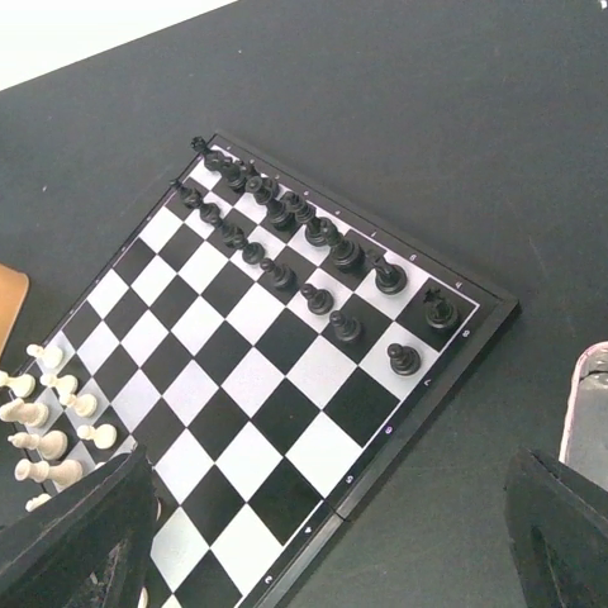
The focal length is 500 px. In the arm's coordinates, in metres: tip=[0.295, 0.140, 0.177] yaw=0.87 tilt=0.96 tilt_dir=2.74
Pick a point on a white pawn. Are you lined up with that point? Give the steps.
White pawn: at (23, 385)
Going straight down, the gripper lands at: (465, 516)
Error right in the picture ≈ -0.311 m
Error up in the picture ≈ 0.094 m
Picture right, in the arm's axes = (cos(yaw), sin(yaw)) = (cos(0.87), sin(0.87)) = (0.645, 0.764)
Picture up, in the arm's axes = (-sin(yaw), cos(yaw)) = (-0.764, 0.645)
Move = error right × picture right + error up × picture up = -0.311 × (0.645, 0.764) + 0.094 × (-0.764, 0.645) = (-0.272, -0.177) m
Goal = tip + move = (0.295, 0.140) + (-0.272, -0.177) = (0.023, -0.037) m
Distance to move = √((-0.272)² + (-0.177)²) = 0.325 m
Lined up (within 0.02 m)? 0.325 ≥ 0.02, so no
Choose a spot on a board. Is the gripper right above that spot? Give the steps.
Board: at (267, 423)
Going straight down, the gripper lands at: (465, 516)
Error right in the picture ≈ -0.101 m
Error up in the picture ≈ 0.050 m
Picture right, in the arm's axes = (cos(yaw), sin(yaw)) = (cos(0.87), sin(0.87)) = (0.645, 0.764)
Picture up, in the arm's axes = (-sin(yaw), cos(yaw)) = (-0.764, 0.645)
Move = error right × picture right + error up × picture up = -0.101 × (0.645, 0.764) + 0.050 × (-0.764, 0.645) = (-0.103, -0.045) m
Goal = tip + move = (0.295, 0.140) + (-0.103, -0.045) = (0.192, 0.095) m
Distance to move = √((-0.103)² + (-0.045)²) = 0.112 m
Lined up (within 0.02 m)? 0.112 ≥ 0.02, so no
